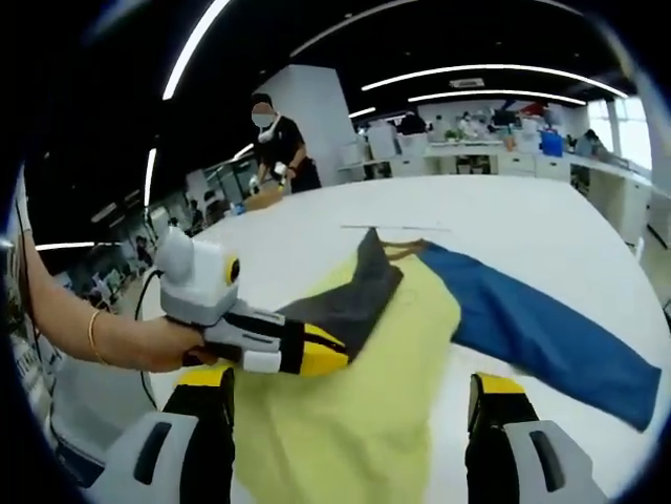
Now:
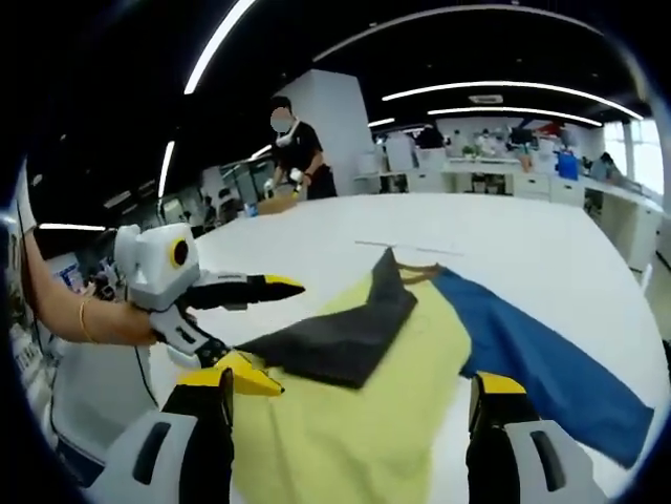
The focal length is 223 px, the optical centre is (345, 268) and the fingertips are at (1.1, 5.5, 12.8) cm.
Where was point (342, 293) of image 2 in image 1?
[328, 274]
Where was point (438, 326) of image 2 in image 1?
[426, 297]
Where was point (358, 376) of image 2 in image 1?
[348, 352]
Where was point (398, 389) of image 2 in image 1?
[389, 360]
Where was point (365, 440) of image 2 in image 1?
[359, 416]
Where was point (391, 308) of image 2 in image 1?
[377, 284]
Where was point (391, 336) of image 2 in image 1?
[379, 311]
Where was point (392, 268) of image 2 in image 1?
[377, 246]
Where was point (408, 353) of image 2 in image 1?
[396, 325]
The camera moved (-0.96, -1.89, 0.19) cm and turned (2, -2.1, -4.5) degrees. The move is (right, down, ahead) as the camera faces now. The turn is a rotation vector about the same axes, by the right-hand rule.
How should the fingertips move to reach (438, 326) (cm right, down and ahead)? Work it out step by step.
In image 1: (426, 297)
Lens distortion: too large to triangulate
Depth by eye: about 25.1 cm
Right of the camera: about 11.4 cm
Down from the camera: about 7.0 cm
Offset = (right, down, depth) - fingertips = (11.4, 7.0, 25.1) - (1.1, 5.5, 12.8) = (10.3, 1.5, 12.3) cm
Would the fingertips close on that exact spot? no
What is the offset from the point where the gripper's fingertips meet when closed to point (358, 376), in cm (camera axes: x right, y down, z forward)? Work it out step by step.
In image 1: (348, 352)
Lens distortion: too large to triangulate
Depth by eye: about 21.0 cm
Right of the camera: about 1.3 cm
Down from the camera: about 11.1 cm
Offset = (right, down, depth) - fingertips = (1.3, 11.1, 21.0) - (1.1, 5.5, 12.8) = (0.2, 5.6, 8.2) cm
Would the fingertips close on that exact spot? no
